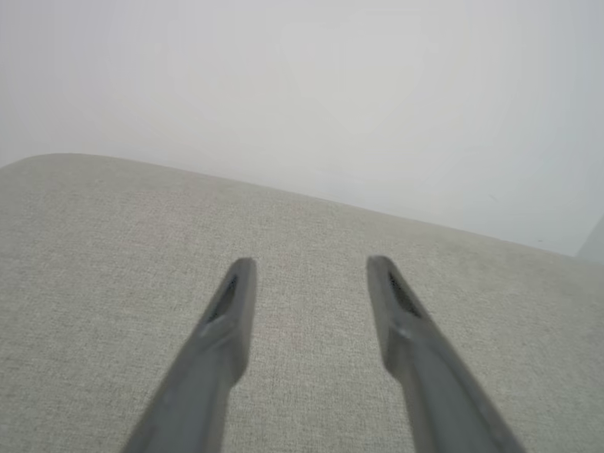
distance from camera to pixel (243, 424)?
0.235 metres.
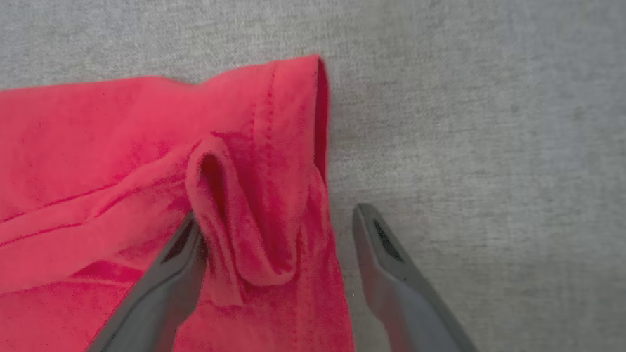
distance from camera to pixel (95, 268)?
0.110 metres.
